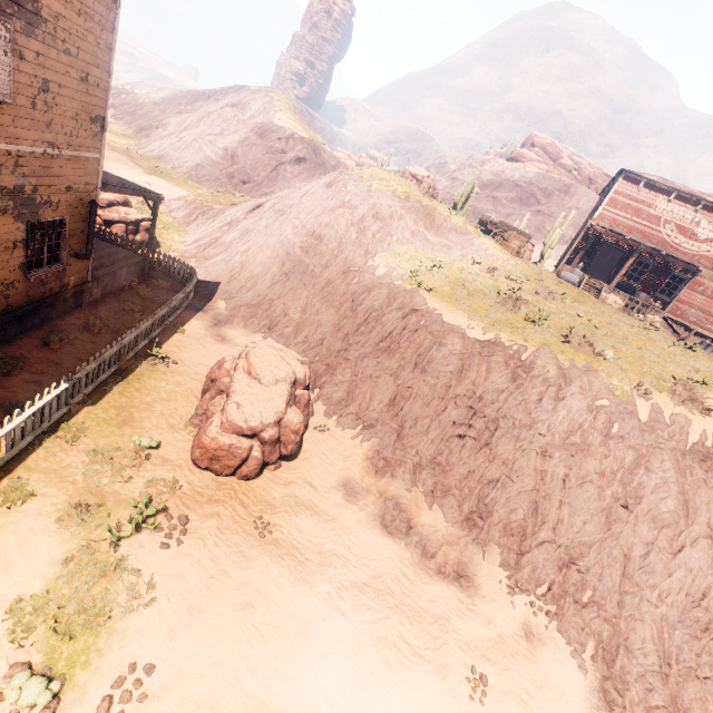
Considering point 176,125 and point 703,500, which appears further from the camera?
point 176,125

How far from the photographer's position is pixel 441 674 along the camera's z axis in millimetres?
6957

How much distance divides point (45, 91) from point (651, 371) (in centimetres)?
1917

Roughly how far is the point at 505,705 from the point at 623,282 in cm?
2426

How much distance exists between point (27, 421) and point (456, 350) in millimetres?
11403

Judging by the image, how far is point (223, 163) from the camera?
133 feet

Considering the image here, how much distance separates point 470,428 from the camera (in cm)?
1142

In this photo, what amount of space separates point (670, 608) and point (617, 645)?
1.60m

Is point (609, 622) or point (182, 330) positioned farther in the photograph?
point (182, 330)

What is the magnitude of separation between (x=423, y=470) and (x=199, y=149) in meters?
46.9

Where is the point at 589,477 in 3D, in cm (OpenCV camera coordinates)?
(659, 341, 1006)

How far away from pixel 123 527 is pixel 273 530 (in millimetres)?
2962

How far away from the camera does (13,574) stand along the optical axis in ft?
18.4

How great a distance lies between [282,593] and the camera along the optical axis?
277 inches

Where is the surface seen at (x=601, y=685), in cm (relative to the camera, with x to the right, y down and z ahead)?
(546, 736, 796)

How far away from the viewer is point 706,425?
10.7 meters

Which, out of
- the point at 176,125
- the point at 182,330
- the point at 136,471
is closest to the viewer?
the point at 136,471

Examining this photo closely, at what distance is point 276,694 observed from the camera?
568 cm

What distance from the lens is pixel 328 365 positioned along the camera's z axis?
13.7 metres

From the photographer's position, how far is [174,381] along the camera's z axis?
11016 millimetres

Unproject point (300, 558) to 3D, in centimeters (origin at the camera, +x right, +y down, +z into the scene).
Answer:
(-123, 442, 780)

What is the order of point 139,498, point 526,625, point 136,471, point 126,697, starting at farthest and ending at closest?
1. point 526,625
2. point 136,471
3. point 139,498
4. point 126,697

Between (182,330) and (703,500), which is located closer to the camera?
(703,500)
